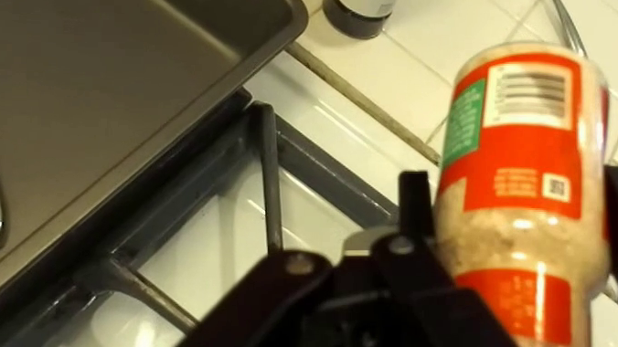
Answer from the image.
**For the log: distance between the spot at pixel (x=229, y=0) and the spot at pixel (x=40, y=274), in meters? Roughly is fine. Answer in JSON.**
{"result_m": 0.16}

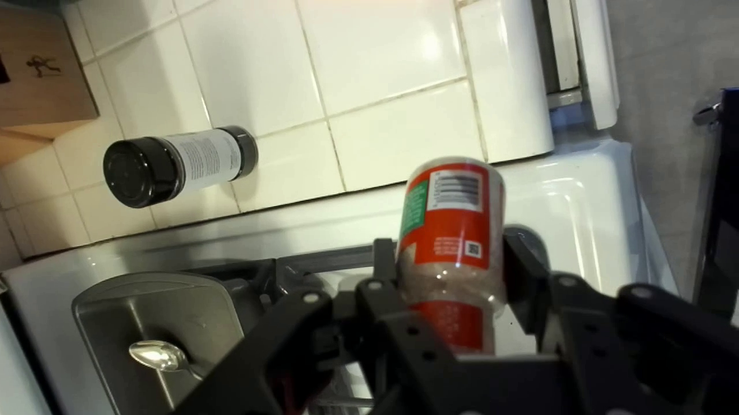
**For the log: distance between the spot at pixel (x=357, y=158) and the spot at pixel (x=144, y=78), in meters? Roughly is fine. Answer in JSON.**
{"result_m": 0.22}

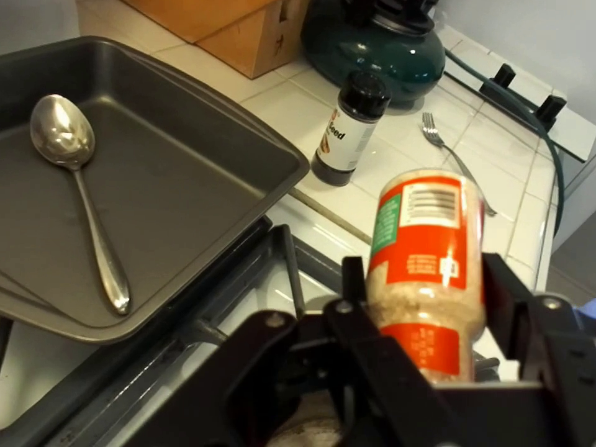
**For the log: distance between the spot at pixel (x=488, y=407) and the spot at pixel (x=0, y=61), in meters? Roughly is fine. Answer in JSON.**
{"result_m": 0.39}

